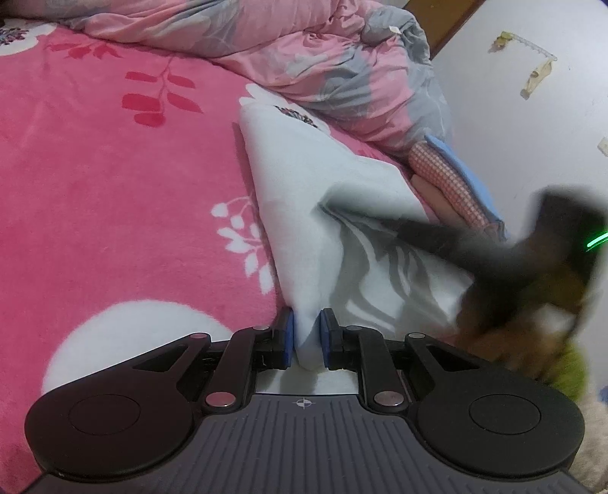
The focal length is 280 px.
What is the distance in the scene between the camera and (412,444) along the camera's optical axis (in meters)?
0.044

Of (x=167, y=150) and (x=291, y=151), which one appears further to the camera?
(x=291, y=151)

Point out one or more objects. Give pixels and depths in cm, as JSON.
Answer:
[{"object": "white cloth", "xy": [304, 198], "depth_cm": 19.8}, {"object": "pink bed", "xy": [114, 171], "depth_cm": 14.8}]

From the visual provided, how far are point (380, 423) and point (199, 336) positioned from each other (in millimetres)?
67

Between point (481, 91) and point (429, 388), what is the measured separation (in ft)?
6.945

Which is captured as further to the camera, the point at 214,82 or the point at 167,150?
the point at 214,82

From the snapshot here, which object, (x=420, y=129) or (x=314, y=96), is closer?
(x=314, y=96)

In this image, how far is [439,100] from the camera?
2.473 feet

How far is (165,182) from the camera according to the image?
6.73 inches

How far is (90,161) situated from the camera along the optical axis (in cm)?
13.9

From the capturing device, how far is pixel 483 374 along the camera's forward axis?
0.194 feet

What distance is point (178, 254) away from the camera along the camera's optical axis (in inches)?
5.54

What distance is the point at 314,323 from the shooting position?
0.452 ft

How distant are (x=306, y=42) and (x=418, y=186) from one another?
44.7 centimetres

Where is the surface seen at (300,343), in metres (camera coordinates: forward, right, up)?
(0.133, -0.002, -0.046)

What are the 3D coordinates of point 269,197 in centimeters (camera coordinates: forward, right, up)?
(19.9, -2.5, 3.7)

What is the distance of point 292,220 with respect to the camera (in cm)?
18.2

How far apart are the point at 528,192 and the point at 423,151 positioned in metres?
1.071
